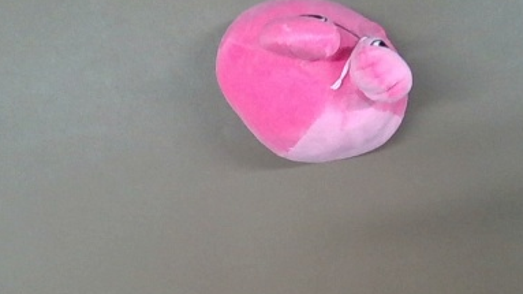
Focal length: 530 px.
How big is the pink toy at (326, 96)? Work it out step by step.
Physical span ≈ 16.4 cm
Opposite edges: (264, 3), (363, 152)
Apparent span = √((363 - 264)² + (152 - 3)²) = 179 px
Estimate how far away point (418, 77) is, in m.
0.576
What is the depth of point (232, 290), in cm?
64.0
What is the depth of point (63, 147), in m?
0.609
